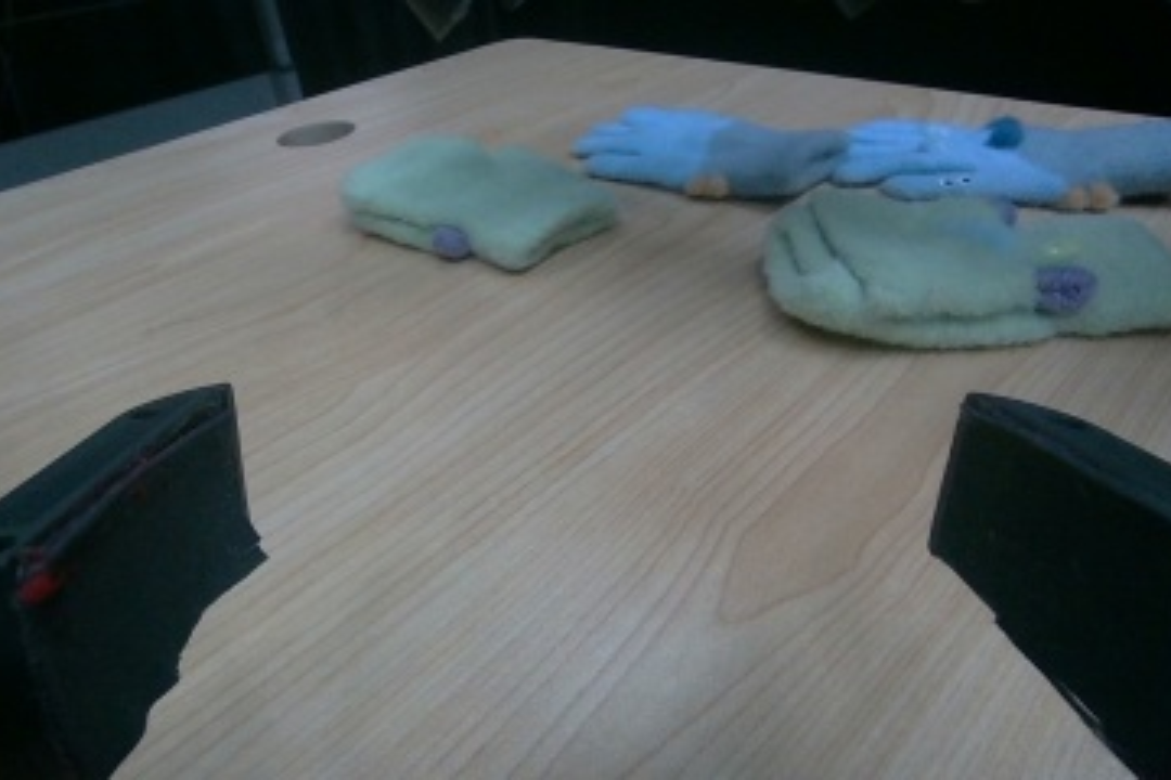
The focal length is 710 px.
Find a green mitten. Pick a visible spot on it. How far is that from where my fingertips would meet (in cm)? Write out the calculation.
Where the fingertips would meet: pixel (583, 437), depth ≈ 11.4 cm
Green mitten: pixel (460, 199), depth ≈ 29.0 cm
Ahead = object depth − fingertip depth = 29.0 − 11.4 = 17.6 cm
Right of the fingertips ≈ -3.6 cm
Down from the fingertips ≈ -8.6 cm
Distance = √(ahead² + right² + down²) = √(17.6² + (-3.6)² + (-8.6)²) = 19.9 cm
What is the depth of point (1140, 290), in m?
0.202
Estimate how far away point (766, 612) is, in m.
0.145
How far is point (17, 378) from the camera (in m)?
0.246
